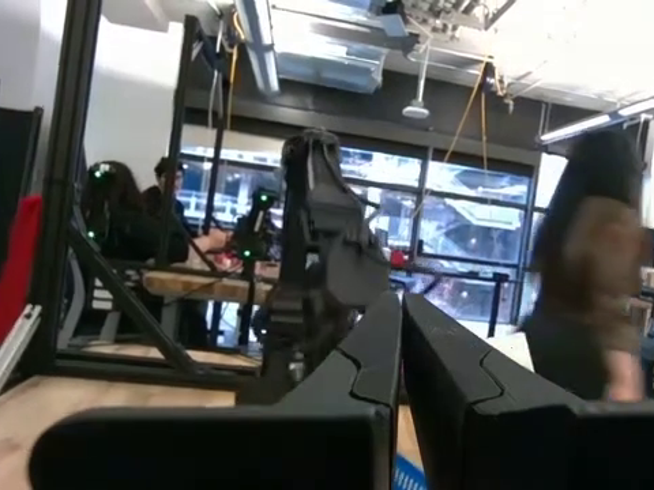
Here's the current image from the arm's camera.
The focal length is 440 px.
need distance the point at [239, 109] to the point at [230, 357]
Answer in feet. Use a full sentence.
The point at [230, 357] lies at a distance from the point at [239, 109] of about 12.1 feet.
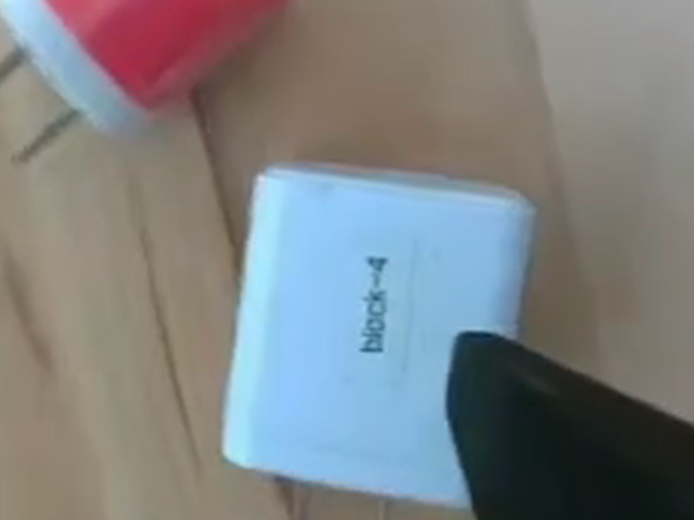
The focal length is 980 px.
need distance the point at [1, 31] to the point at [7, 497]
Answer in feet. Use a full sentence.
The point at [7, 497] lies at a distance from the point at [1, 31] of about 0.3 feet.
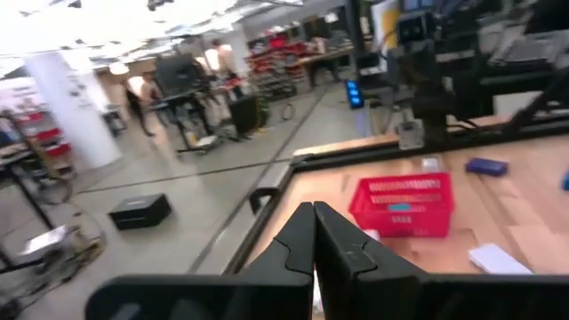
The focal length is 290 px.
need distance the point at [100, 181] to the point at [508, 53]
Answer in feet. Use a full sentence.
The point at [508, 53] lies at a distance from the point at [100, 181] of about 17.0 feet.
